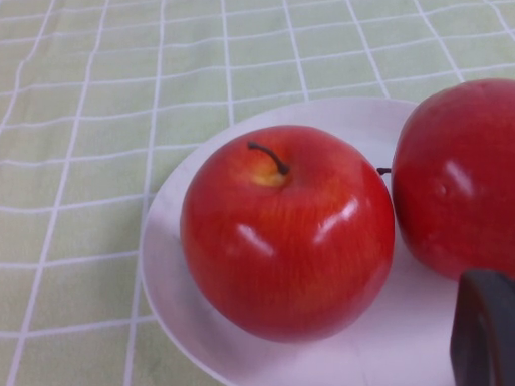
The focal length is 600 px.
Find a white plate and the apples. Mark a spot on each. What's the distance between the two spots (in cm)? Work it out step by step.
White plate: at (286, 379), depth ~ 23.4 cm
Apples: at (286, 228), depth ~ 20.0 cm
Offset across the image ~ 6.0 cm
Depth offset = 23.4 - 20.0 = 3.4 cm
Distance = sqrt(offset across the image**2 + depth offset**2) = sqrt(6.0**2 + 3.4**2) = 6.9 cm
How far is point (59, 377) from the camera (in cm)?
24.6
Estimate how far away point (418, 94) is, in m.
0.37
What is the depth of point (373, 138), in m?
0.33
